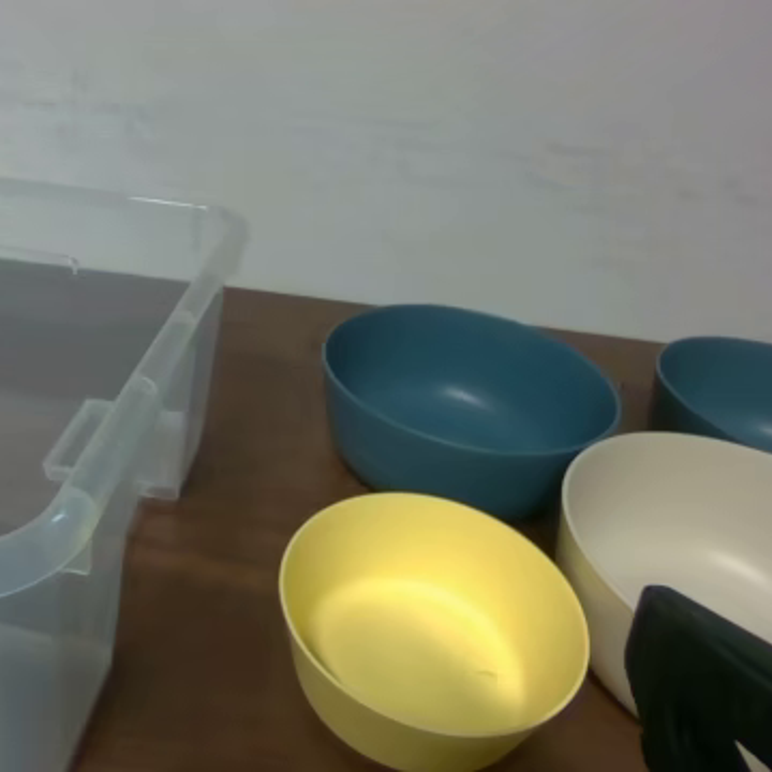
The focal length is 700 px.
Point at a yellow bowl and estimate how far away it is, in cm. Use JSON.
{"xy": [432, 612], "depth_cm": 31.4}
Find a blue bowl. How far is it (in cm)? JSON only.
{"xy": [470, 404], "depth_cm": 47.5}
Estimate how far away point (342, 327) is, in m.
0.428
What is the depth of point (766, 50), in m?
0.492
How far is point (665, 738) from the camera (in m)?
0.085
